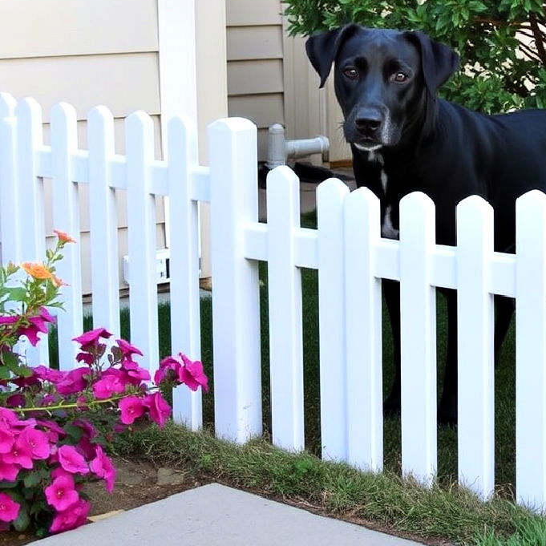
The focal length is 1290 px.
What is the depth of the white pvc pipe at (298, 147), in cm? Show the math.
Endpoints: (267, 156), (328, 139)
True size ≈ 37.8 cm
Size in the image = √((328 − 267)² + (156 − 139)²) = 63 px
Distance = focal length × true size / size in the image = 1290 × 37.8 / 63 = 774.0 cm
